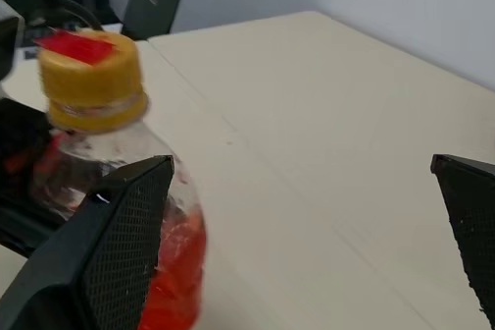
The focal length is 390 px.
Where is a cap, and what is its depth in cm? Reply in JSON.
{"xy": [90, 82], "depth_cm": 11.6}
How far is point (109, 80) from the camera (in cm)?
11.8
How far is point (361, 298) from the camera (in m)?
0.297
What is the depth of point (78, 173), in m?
0.134
